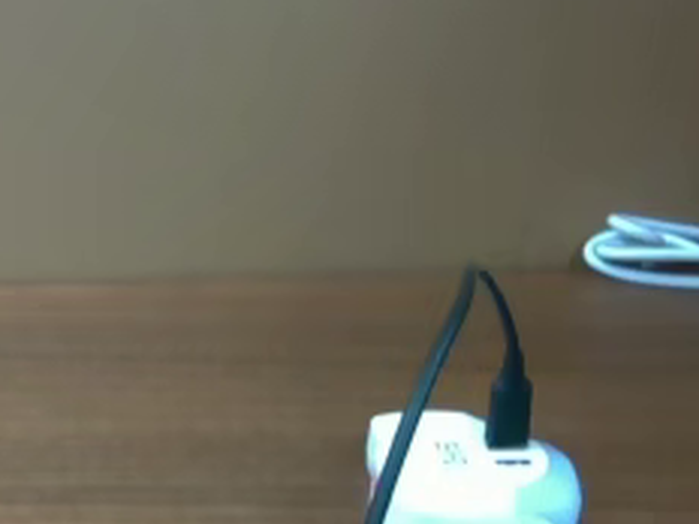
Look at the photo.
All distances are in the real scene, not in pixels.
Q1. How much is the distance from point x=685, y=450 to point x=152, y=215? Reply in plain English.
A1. It comes to 32.1 centimetres.

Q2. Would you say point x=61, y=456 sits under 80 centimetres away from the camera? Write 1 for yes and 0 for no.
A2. 1

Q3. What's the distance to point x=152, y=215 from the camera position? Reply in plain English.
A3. 60.8 centimetres from the camera.

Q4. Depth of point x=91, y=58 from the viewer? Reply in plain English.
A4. It's about 56.0 centimetres away.

